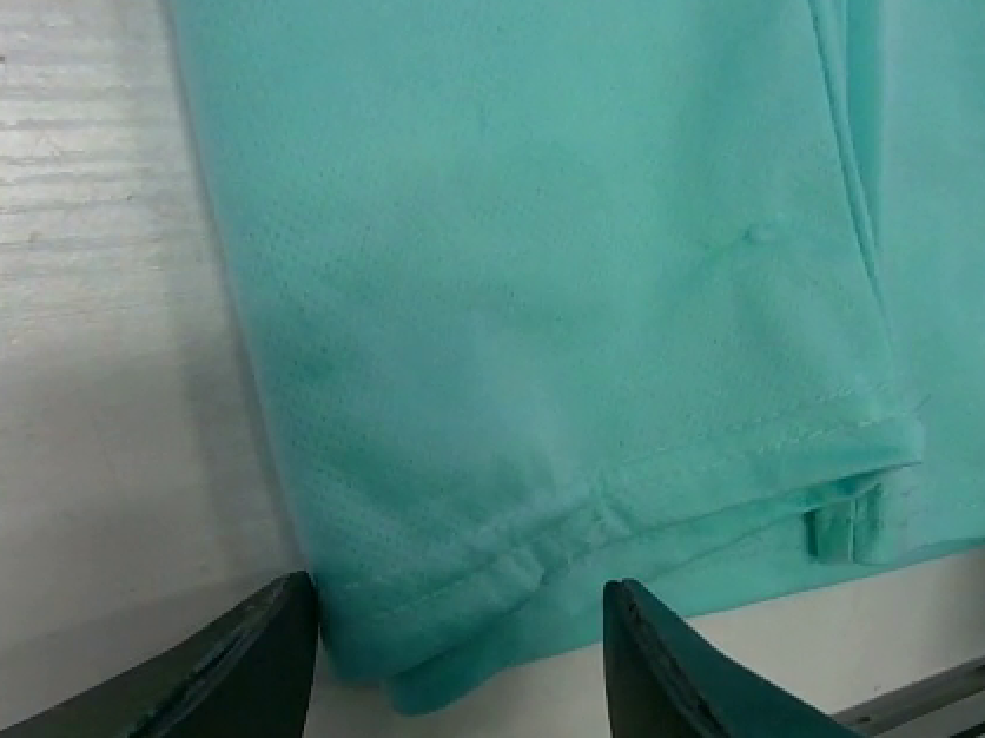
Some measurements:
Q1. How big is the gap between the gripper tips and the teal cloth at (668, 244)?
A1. 8.0 cm

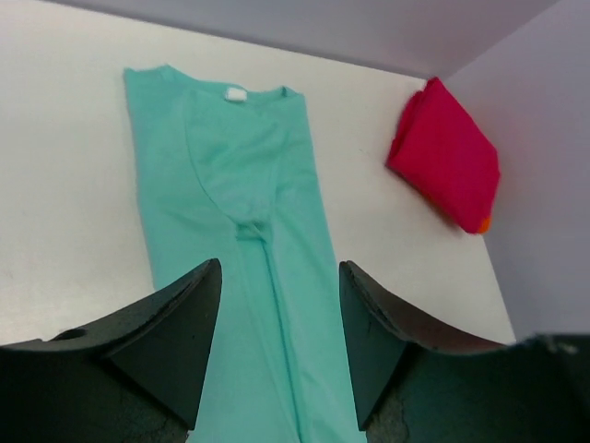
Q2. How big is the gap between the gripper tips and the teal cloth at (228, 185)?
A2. 31.2 cm

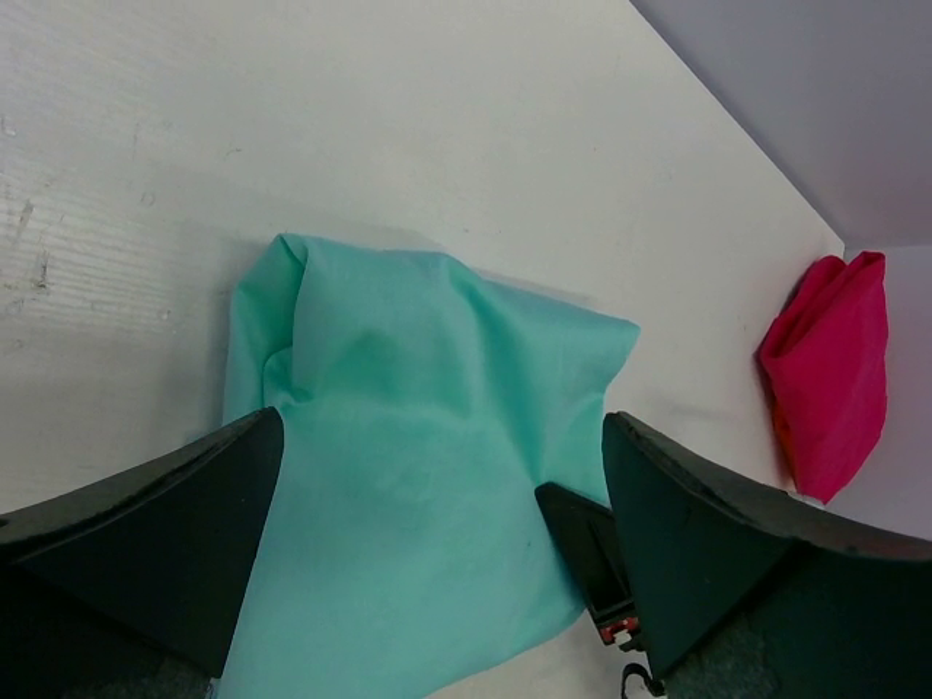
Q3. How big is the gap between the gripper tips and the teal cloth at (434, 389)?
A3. 13.4 cm

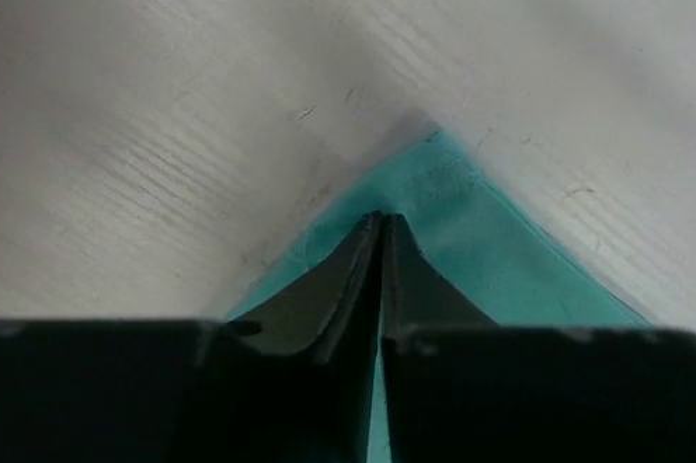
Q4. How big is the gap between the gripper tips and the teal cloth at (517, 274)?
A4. 4.5 cm

